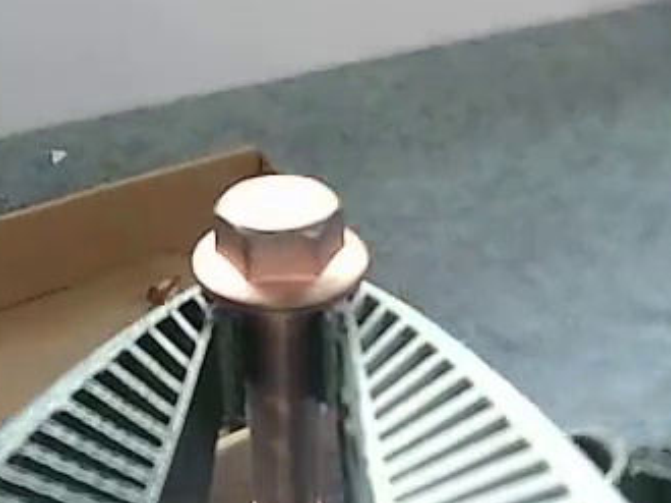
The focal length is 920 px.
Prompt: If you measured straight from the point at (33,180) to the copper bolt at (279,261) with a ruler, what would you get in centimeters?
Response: 41.2

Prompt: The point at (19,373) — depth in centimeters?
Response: 39.7

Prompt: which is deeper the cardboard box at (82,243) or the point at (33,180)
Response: point at (33,180)

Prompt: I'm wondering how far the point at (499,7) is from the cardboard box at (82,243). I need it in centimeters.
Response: 33.7

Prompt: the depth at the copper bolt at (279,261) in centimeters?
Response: 11.5

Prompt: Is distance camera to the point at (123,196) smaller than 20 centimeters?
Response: no

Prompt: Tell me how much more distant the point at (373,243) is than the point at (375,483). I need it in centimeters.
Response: 37.9

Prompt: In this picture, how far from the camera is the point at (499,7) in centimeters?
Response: 61.0

